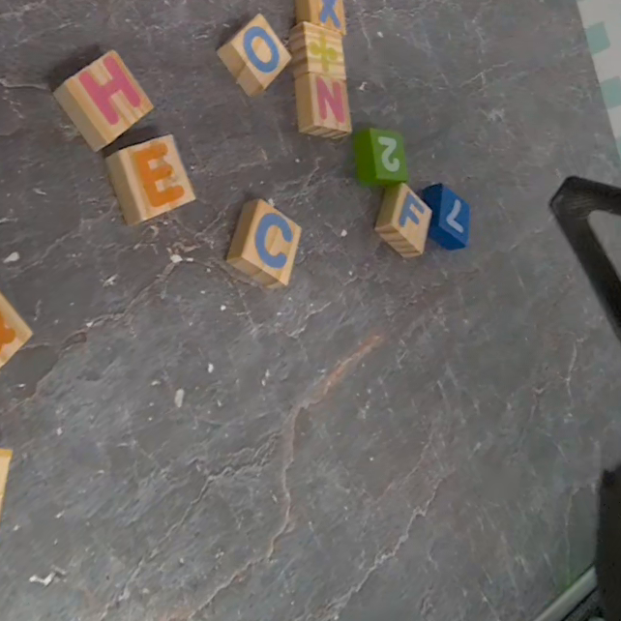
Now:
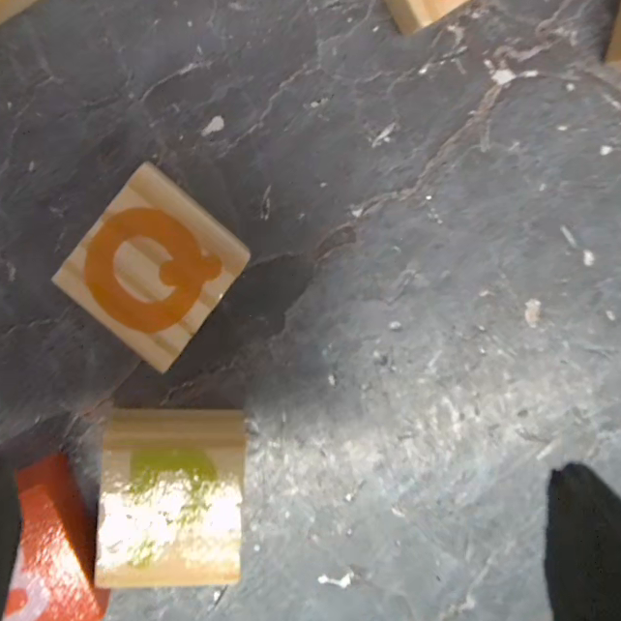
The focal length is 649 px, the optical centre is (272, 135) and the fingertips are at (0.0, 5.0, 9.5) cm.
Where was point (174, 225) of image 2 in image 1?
out of view
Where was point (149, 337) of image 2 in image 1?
out of view
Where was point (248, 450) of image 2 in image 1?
[3, 476]
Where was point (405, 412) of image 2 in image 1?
[101, 456]
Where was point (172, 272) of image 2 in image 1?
out of view
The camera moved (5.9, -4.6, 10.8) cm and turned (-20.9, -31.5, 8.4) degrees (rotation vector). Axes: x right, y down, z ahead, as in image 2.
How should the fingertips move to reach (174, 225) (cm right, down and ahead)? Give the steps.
Match in image 1: out of view, so can't triangulate
Estimated depth ≈ 13.5 cm
Right of the camera = (x − centre x) × depth / focal length = (174 − 272) × 13.5 / 649 = -2.0 cm
Down from the camera = (y − centre y) × depth / focal length = (225 − 135) × 13.5 / 649 = 1.9 cm
From the fingertips = (right, down, depth) − fingertips = (-2.0, 1.9, 13.5) − (0.0, 5.0, 9.5) = (-2.0, -3.1, 4.0) cm
Between the fingers? no
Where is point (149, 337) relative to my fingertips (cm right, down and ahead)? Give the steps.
Match in image 1: out of view, so can't triangulate
Estimated depth ≈ 13.4 cm
Right of the camera ≈ -2.6 cm
Down from the camera ≈ 3.9 cm
From the fingertips = (right, down, depth) − fingertips = (-2.6, 3.9, 13.4) − (0.0, 5.0, 9.5) = (-2.6, -1.1, 3.9) cm
Between the fingers? no
